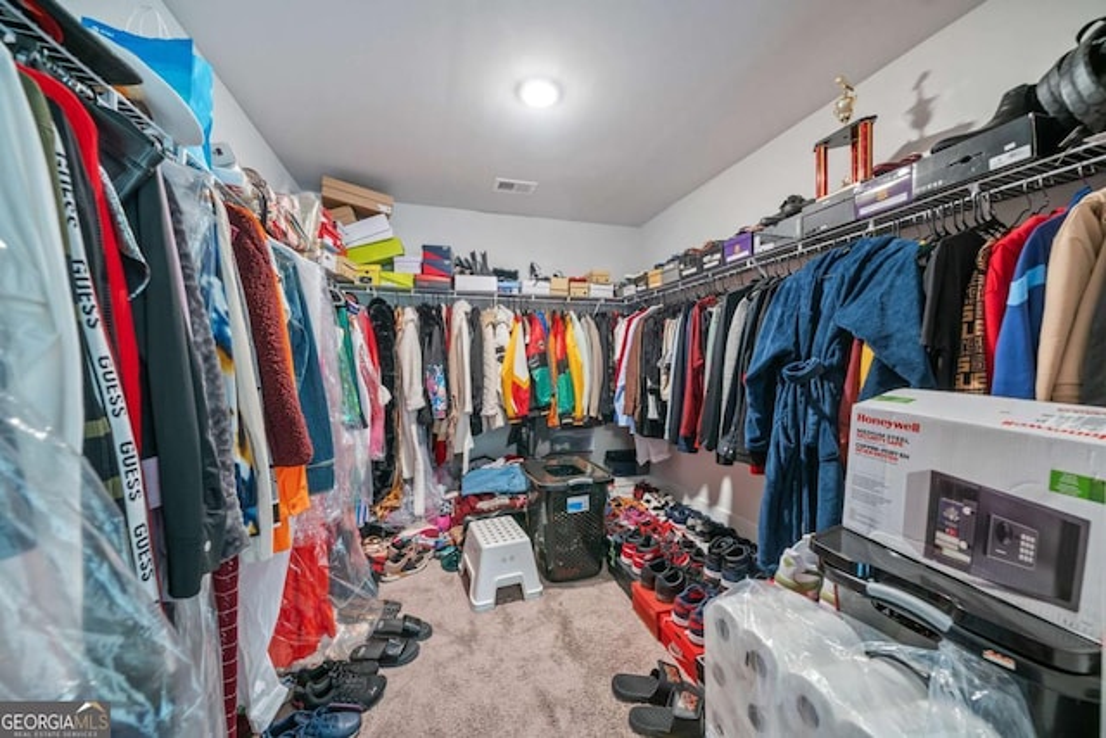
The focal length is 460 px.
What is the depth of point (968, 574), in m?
0.729
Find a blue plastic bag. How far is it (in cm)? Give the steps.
Pixel: (171, 69)
Edge pixels: (82, 18), (213, 109)
Size in the image = sqrt((213 - 82)^2 + (109 - 18)^2) = 160 px
Real size: about 33.5 cm
Distance = focal length * real size / size in the image = 460 * 33.5 / 160 = 96.3 cm
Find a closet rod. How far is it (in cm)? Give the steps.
Pixel: (483, 299)
Edge pixels: (334, 286), (621, 306)
Size in the image = sqrt((621 - 334)^2 + (306 - 286)^2) = 288 px
Real size: about 185.5 cm
Distance = focal length * real size / size in the image = 460 * 185.5 / 288 = 296.3 cm
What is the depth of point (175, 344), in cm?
69.3
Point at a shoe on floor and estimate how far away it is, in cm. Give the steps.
Pixel: (343, 690)
Edge pixels: (292, 697), (386, 685)
Size in the image = sqrt((386 - 292)^2 + (697 - 685)^2) = 95 px
Real size: about 26.9 cm
Distance = focal length * real size / size in the image = 460 * 26.9 / 95 = 130.3 cm
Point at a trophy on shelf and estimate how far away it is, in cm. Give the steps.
Pixel: (845, 139)
Edge pixels: (825, 196), (854, 89)
Size in the image = sqrt((854 - 825)^2 + (196 - 89)^2) = 111 px
Real size: about 36.0 cm
Distance = focal length * real size / size in the image = 460 * 36.0 / 111 = 149.2 cm
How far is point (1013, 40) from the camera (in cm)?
130.5
